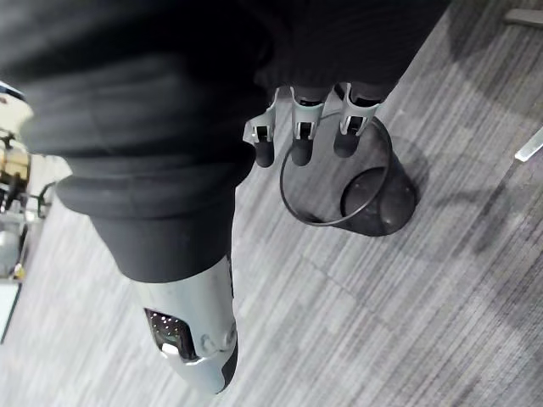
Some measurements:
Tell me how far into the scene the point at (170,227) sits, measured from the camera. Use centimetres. 6.1 cm
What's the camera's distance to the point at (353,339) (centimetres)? 58.4 cm
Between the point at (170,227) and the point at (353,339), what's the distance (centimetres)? 63.6 cm
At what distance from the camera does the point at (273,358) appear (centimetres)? 70.2 cm
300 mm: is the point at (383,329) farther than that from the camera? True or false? True
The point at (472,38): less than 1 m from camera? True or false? True
